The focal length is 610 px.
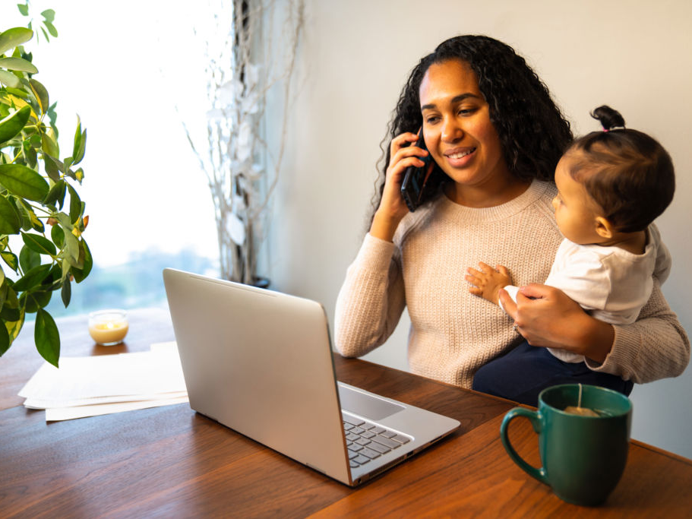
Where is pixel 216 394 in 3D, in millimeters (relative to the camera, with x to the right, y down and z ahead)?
(-193, 201, 909)

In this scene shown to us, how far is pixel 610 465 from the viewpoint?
62cm

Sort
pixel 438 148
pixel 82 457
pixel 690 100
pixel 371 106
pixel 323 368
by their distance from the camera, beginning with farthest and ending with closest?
pixel 371 106 > pixel 690 100 > pixel 438 148 > pixel 82 457 > pixel 323 368

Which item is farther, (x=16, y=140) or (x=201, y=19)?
(x=201, y=19)

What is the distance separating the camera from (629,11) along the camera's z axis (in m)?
1.65

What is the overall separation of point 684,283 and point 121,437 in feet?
4.84

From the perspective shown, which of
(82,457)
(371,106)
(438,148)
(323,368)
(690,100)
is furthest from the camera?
(371,106)

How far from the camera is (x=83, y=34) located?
2.40 meters

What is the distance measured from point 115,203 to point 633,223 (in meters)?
2.16

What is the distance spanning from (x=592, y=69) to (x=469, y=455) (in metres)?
1.38

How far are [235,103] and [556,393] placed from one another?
2.33 m

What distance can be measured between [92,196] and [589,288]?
210cm

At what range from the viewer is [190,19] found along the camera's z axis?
8.86 feet

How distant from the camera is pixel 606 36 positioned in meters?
1.71

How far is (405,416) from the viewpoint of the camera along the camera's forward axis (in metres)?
0.90

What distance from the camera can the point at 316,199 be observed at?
280cm

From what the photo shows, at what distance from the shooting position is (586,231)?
102cm

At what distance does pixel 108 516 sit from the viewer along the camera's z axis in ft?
2.27

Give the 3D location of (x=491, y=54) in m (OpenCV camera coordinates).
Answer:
(0.31, -0.43, 1.28)

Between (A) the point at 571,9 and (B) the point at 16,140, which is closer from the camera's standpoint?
(B) the point at 16,140

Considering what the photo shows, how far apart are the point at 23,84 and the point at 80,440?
508 mm

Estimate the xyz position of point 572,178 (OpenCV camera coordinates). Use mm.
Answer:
(379, -135, 1009)
